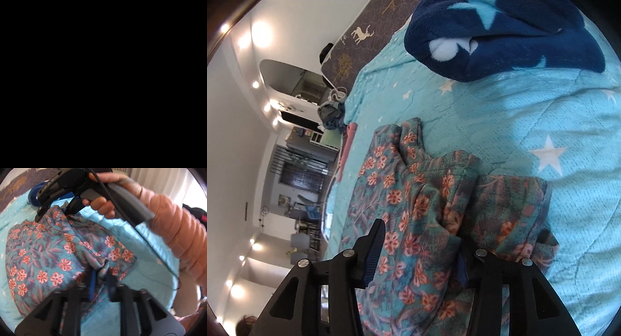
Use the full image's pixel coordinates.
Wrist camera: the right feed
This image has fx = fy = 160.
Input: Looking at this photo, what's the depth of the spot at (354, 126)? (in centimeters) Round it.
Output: 62 cm
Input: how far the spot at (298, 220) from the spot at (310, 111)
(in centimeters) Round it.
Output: 290 cm
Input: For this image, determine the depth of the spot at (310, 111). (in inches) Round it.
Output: 97 in
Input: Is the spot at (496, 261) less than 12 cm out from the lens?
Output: yes
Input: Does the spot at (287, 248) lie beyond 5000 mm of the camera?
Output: no
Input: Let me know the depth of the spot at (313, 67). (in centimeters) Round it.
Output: 121 cm
